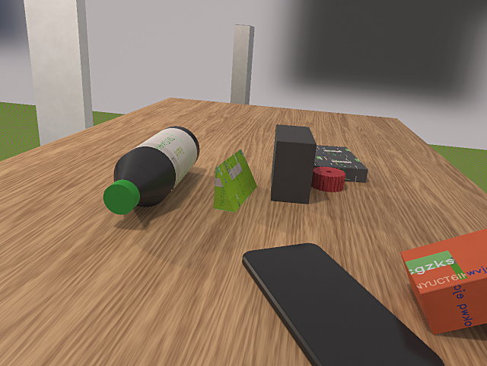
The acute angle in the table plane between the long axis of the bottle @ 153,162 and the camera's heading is 6°.
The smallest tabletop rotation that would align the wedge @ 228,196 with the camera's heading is 16°.
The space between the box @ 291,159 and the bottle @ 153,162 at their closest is 10.0 cm.
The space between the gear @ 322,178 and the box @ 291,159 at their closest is 0.8 cm.
